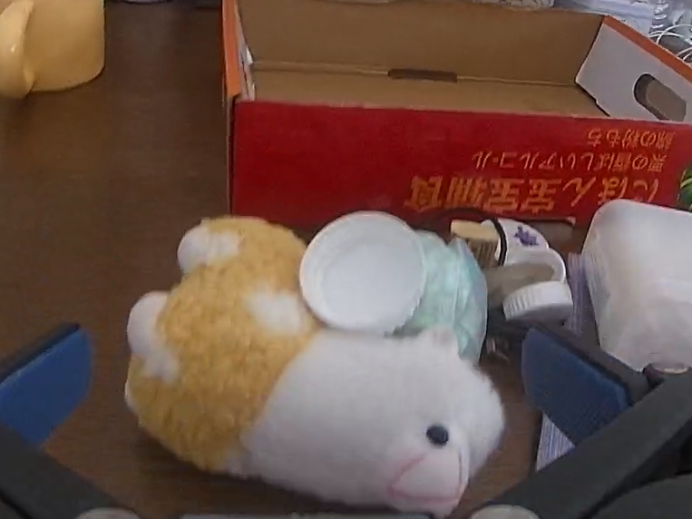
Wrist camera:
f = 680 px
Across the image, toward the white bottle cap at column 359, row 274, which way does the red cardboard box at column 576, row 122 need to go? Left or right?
left

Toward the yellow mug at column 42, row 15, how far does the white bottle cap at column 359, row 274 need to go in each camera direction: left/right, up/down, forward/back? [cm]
19.8 left, then 13.5 up, then 21.6 forward

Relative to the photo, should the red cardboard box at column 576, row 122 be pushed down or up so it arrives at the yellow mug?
up

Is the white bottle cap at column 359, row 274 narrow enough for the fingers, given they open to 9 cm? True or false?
True.

